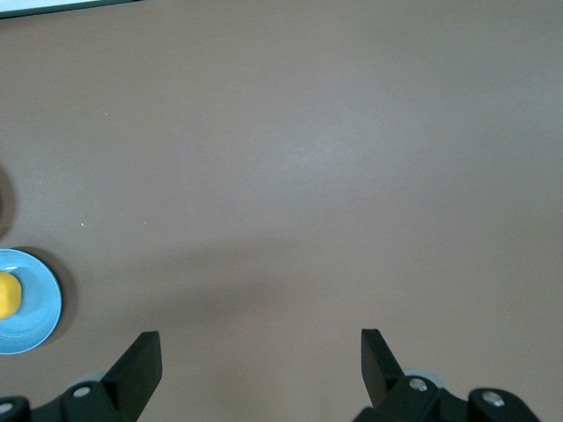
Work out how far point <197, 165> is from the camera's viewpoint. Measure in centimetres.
63.7
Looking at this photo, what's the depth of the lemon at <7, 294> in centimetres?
59.2
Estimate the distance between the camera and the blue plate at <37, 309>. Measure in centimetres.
63.8
